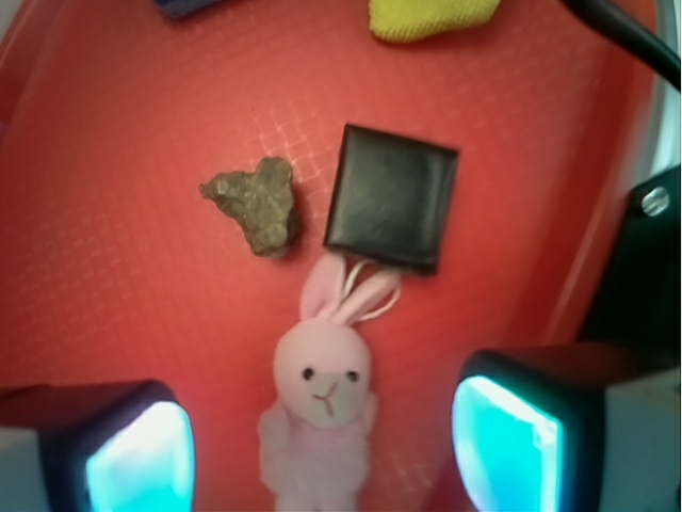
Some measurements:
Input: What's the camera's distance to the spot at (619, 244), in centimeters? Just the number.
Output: 12.4
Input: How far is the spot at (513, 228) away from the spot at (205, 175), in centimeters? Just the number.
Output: 13.3
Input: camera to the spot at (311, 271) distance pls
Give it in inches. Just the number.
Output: 5.8
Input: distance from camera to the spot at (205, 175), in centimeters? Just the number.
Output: 15.3
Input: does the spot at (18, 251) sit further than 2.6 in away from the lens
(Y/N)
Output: Y.
